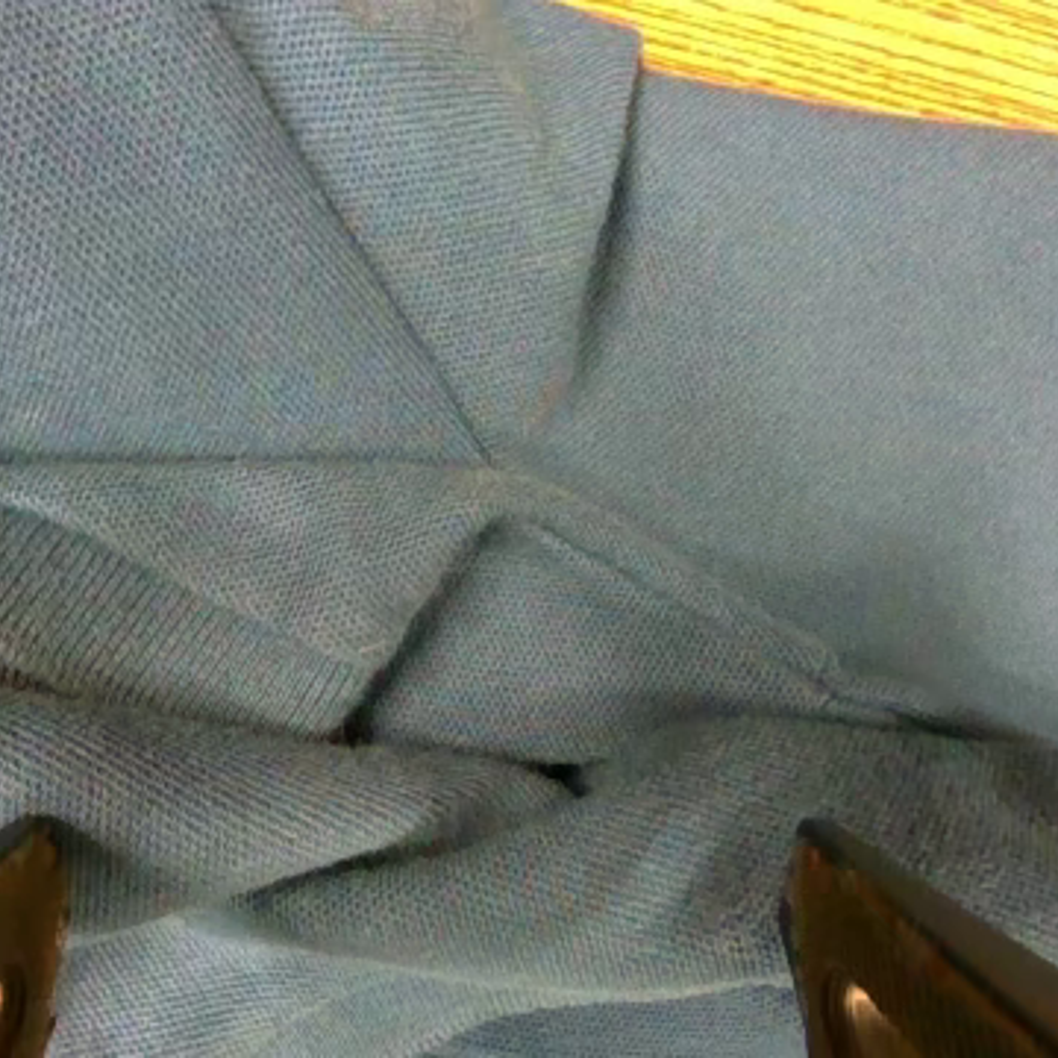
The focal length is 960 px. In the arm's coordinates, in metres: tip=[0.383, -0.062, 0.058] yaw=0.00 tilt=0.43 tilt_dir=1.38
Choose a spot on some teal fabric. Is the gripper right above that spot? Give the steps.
Teal fabric: pixel (427, 465)
Spot straight below the gripper: (411, 805)
Offset right in the image ≈ 0.002 m
Offset up in the image ≈ 0.042 m
Image right, in the arm's axes = (cos(yaw), sin(yaw)) = (cos(0.00), sin(0.00)) = (1.000, 0.000)
Image up, in the arm's axes = (-sin(yaw), cos(yaw)) = (0.000, 1.000)
Move = offset right × image right + offset up × image up = 0.002 × (1.000, 0.000) + 0.042 × (0.000, 1.000) = (0.002, 0.042) m
Target = tip + move = (0.383, -0.062) + (0.002, 0.042) = (0.385, -0.020) m
Distance to move = √(0.002² + 0.042²) = 0.042 m
Lined up (within 0.02 m)? 0.042 ≥ 0.02, so no
